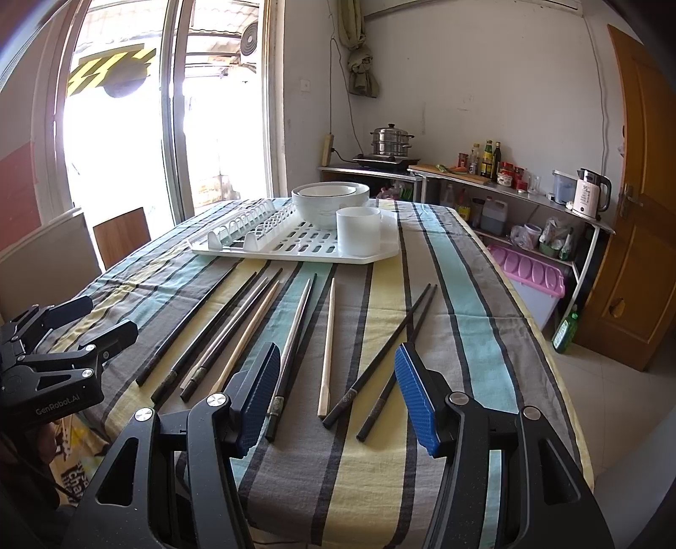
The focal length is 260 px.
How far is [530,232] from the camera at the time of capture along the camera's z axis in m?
1.212

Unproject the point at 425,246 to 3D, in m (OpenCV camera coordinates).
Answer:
(0.161, -0.066, 0.446)

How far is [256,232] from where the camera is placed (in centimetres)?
50.4

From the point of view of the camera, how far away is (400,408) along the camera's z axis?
0.597ft

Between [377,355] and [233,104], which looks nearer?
[377,355]

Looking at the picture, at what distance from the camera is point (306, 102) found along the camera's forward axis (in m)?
1.364

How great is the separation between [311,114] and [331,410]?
1.735 meters

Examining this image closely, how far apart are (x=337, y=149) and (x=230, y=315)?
1.750m

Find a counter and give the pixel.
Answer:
(507, 186)

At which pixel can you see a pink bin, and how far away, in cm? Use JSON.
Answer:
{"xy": [528, 279], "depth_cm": 106.9}

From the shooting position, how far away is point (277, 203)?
70.8 cm

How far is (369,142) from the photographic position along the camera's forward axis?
1.814 metres

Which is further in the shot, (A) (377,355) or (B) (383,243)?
(B) (383,243)

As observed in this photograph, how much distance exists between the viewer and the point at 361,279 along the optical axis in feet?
1.147

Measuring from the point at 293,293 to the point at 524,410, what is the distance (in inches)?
11.32

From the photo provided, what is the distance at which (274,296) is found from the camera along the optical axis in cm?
31.4

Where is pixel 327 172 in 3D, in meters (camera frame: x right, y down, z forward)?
(-0.060, -0.776, 1.713)

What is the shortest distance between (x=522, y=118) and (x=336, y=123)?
1285 mm

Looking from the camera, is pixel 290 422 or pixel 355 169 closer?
pixel 290 422
